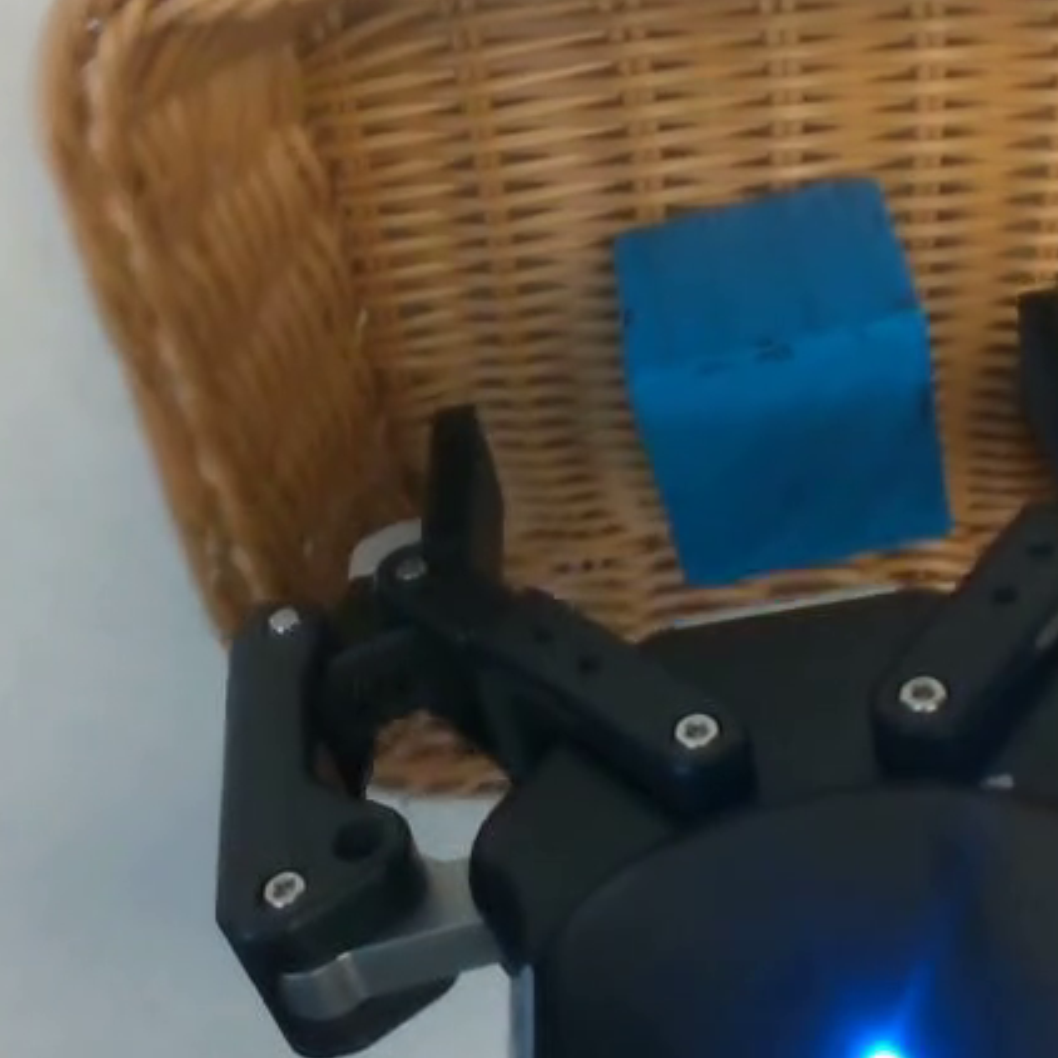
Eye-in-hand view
From the image, the width of the blue block at (775, 332) is estimated at 4.8 centimetres.
The range from the camera to the woven basket at (352, 176) is 28.8 centimetres.
